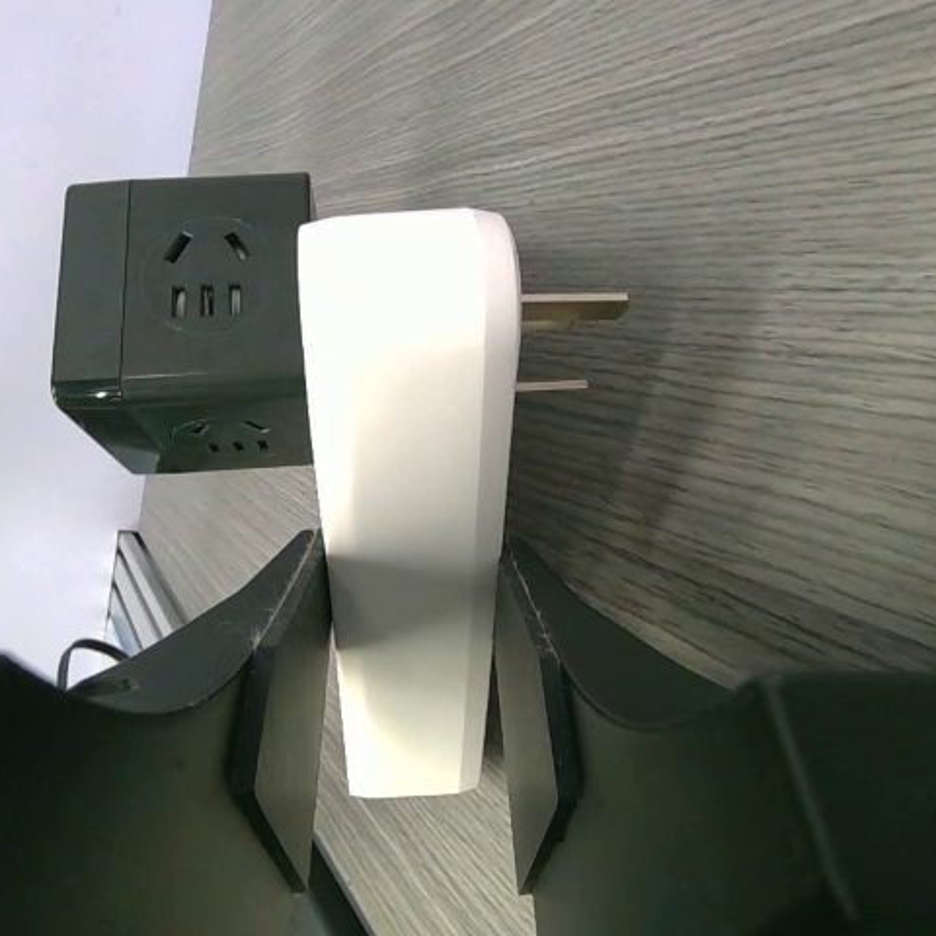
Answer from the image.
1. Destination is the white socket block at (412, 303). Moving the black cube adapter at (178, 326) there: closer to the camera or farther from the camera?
Closer.
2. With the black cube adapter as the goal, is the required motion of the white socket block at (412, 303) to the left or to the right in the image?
Left.
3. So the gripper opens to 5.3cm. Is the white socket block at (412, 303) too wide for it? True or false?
False.
